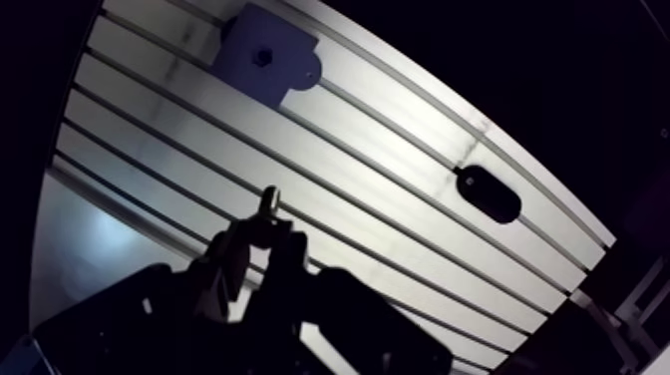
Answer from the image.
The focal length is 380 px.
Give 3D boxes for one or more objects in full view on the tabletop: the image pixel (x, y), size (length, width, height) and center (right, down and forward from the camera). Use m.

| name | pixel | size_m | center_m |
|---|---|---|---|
| black oval object | [477, 186] | [0.089, 0.042, 0.032] | [0.187, 0.006, 0.441] |

